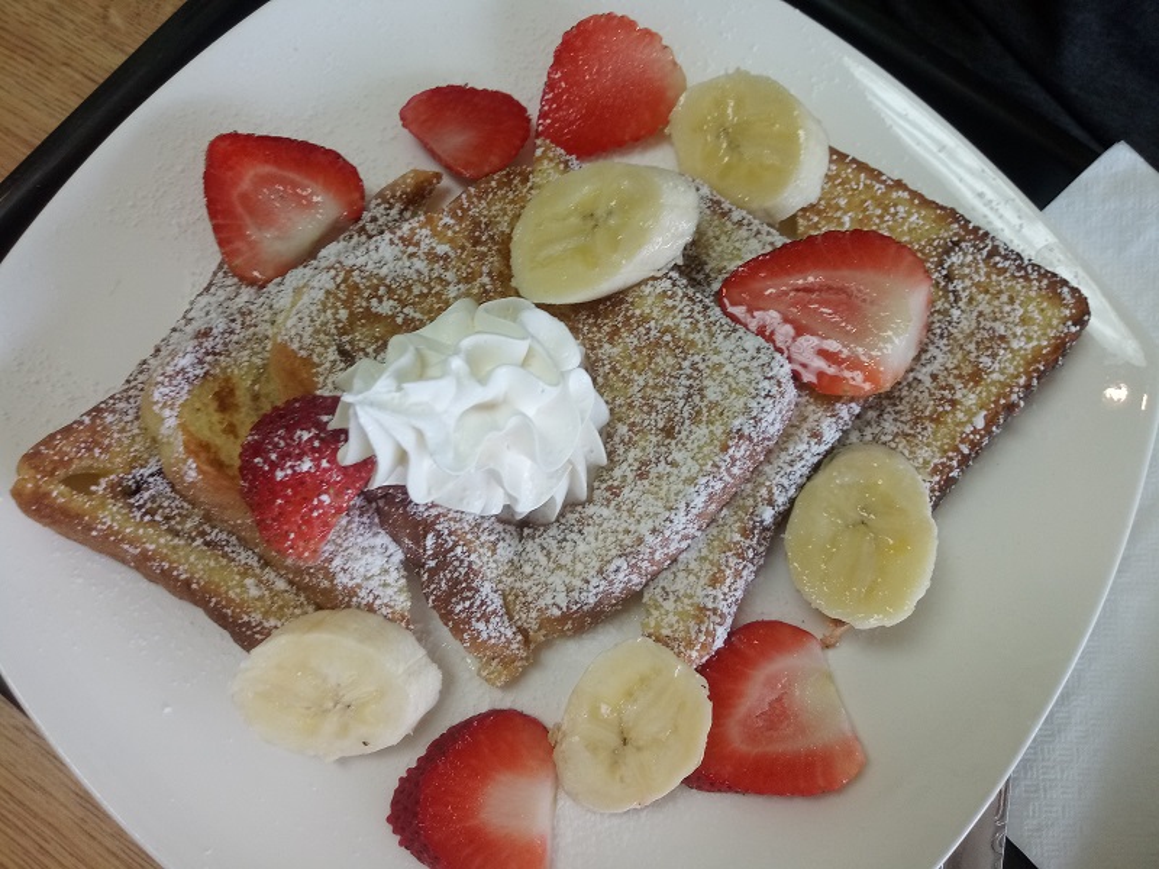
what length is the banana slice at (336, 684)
3.9 cm

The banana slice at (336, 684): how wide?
2.7 cm

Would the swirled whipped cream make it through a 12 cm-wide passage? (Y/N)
Y

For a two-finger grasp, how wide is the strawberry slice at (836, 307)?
3.1 cm

